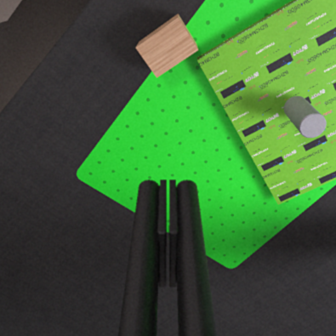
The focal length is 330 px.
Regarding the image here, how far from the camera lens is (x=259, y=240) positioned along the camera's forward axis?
465mm

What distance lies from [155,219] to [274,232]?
1.313ft

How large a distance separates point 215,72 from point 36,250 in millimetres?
355

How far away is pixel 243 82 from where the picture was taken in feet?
1.108

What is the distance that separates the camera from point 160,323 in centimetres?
56.4

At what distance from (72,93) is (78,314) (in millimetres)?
375

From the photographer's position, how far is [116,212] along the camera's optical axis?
0.447m

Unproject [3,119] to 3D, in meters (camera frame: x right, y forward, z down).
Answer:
(-0.187, 0.382, -0.056)

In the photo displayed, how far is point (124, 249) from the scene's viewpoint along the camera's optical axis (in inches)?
18.92

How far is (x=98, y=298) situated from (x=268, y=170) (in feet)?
1.108

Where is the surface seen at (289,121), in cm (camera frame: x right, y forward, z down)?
(13.5, 35.9, -5.1)

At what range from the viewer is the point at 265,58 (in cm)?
32.5

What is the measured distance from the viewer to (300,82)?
0.336m

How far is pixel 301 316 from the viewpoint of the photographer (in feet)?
1.800
